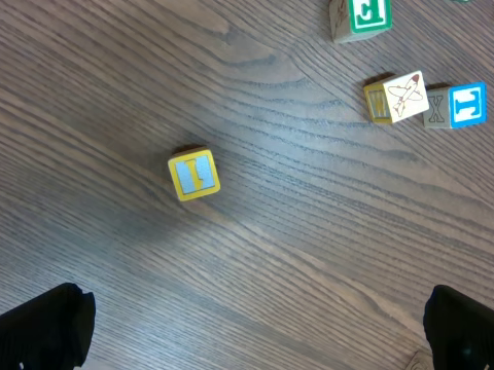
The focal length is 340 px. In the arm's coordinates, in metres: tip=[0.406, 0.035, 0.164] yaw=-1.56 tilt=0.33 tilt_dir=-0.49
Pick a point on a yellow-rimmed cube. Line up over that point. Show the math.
Yellow-rimmed cube: pixel (191, 168)
Where the gripper would land: (210, 193)
Error right in the picture ≈ -0.014 m
Error up in the picture ≈ 0.024 m
Picture right, in the arm's axes = (cos(yaw), sin(yaw)) = (cos(-1.56), sin(-1.56)) = (0.011, -1.000)
Picture up, in the arm's axes = (-sin(yaw), cos(yaw)) = (1.000, 0.011)
Move = error right * picture right + error up * picture up = -0.014 * (0.011, -1.000) + 0.024 * (1.000, 0.011) = (0.024, 0.014) m
Goal = tip + move = (0.406, 0.035) + (0.024, 0.014) = (0.430, 0.049) m
Length of the move = sqrt(0.024^2 + 0.014^2) = 0.028 m
Lined up before the move (within 0.02 m)? 0.028 >= 0.02, so no
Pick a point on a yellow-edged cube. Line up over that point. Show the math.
Yellow-edged cube: pixel (395, 97)
Where the gripper would land: (210, 193)
Error right in the picture ≈ 0.130 m
Error up in the picture ≈ 0.075 m
Picture right, in the arm's axes = (cos(yaw), sin(yaw)) = (cos(-1.56), sin(-1.56)) = (0.011, -1.000)
Picture up, in the arm's axes = (-sin(yaw), cos(yaw)) = (1.000, 0.011)
Move = error right * picture right + error up * picture up = 0.130 * (0.011, -1.000) + 0.075 * (1.000, 0.011) = (0.076, -0.129) m
Goal = tip + move = (0.406, 0.035) + (0.076, -0.129) = (0.482, -0.094) m
Length of the move = sqrt(0.076^2 + (-0.129)^2) = 0.150 m
Lined up before the move (within 0.02 m)? 0.150 >= 0.02, so no
